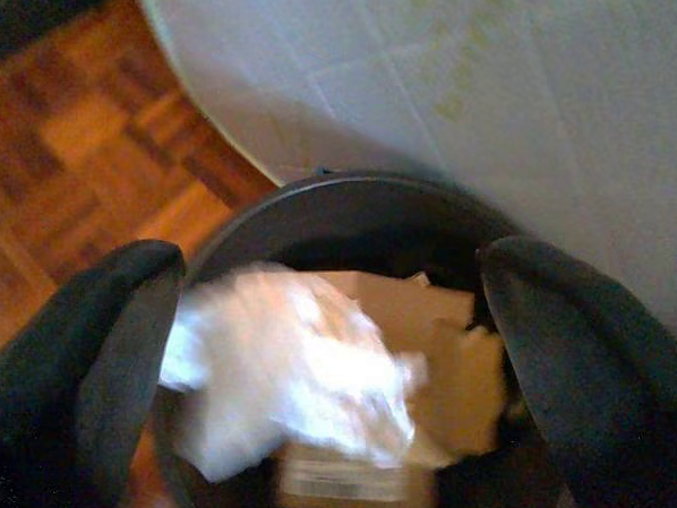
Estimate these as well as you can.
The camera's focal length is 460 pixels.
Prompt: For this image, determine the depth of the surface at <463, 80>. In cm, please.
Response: Its depth is about 24.8 cm.

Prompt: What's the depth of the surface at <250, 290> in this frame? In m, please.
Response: The surface at <250, 290> sits about 0.313 m away.

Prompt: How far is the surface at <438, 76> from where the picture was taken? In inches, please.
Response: The surface at <438, 76> sits about 10.1 in away.

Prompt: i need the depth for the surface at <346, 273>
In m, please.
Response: Close to 0.380 m.

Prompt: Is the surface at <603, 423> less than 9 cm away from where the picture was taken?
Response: yep

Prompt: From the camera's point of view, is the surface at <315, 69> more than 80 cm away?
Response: nope

